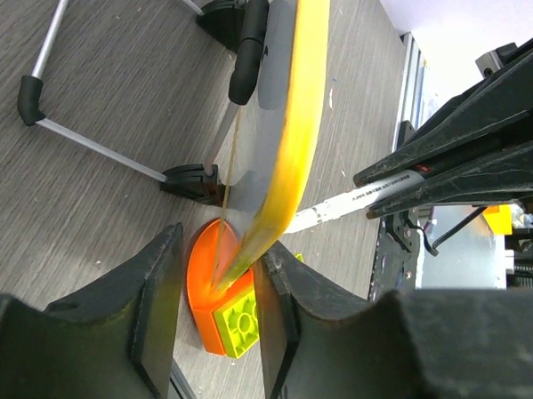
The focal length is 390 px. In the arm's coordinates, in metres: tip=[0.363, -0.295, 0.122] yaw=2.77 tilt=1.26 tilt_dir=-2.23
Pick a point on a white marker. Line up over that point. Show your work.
White marker: at (352, 201)
Spot straight below the gripper: (99, 255)
Error right in the image ≈ 0.060 m
Error up in the image ≈ 0.019 m
Image right, in the arm's axes = (cos(yaw), sin(yaw)) = (cos(2.77), sin(2.77)) = (-0.932, 0.363)
Image up, in the arm's axes = (-sin(yaw), cos(yaw)) = (-0.363, -0.932)
Move = error right × image right + error up × image up = 0.060 × (-0.932, 0.363) + 0.019 × (-0.363, -0.932) = (-0.063, 0.004) m
Target = tip + move = (0.363, -0.295) + (-0.063, 0.004) = (0.300, -0.291) m
Length of the move = √((-0.063)² + 0.004²) = 0.063 m
Lined up before the move (within 0.02 m)? 0.063 ≥ 0.02, so no
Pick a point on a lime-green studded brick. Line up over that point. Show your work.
Lime-green studded brick: at (235, 315)
Spot straight below the gripper: (99, 255)
Error right in the image ≈ 0.084 m
Error up in the image ≈ -0.034 m
Image right, in the arm's axes = (cos(yaw), sin(yaw)) = (cos(2.77), sin(2.77)) = (-0.932, 0.363)
Image up, in the arm's axes = (-sin(yaw), cos(yaw)) = (-0.363, -0.932)
Move = error right × image right + error up × image up = 0.084 × (-0.932, 0.363) + (-0.034) × (-0.363, -0.932) = (-0.066, 0.062) m
Target = tip + move = (0.363, -0.295) + (-0.066, 0.062) = (0.297, -0.233) m
Length of the move = √((-0.066)² + 0.062²) = 0.091 m
Lined up before the move (within 0.02 m)? 0.091 ≥ 0.02, so no
